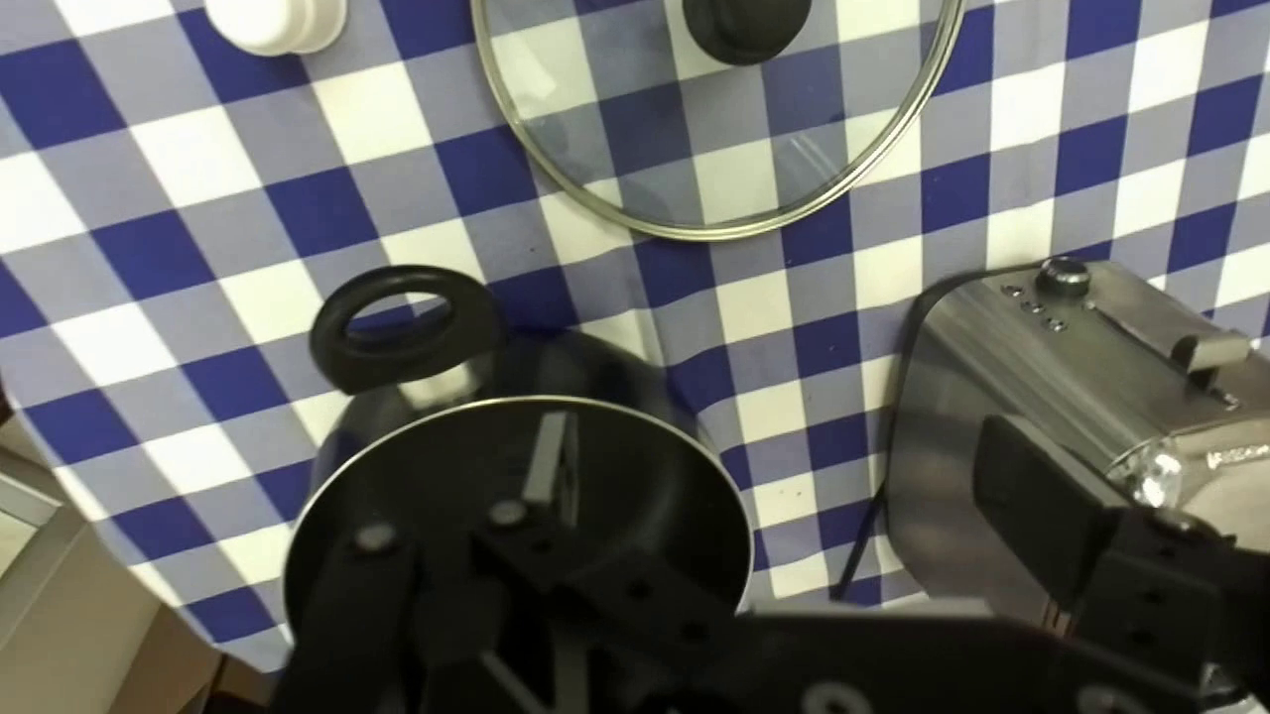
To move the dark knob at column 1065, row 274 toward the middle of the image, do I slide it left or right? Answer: left
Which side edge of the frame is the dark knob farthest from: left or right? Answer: left
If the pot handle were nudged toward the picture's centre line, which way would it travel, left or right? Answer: right
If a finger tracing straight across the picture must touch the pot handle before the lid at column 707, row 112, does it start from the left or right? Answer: left
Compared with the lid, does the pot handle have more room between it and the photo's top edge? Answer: yes
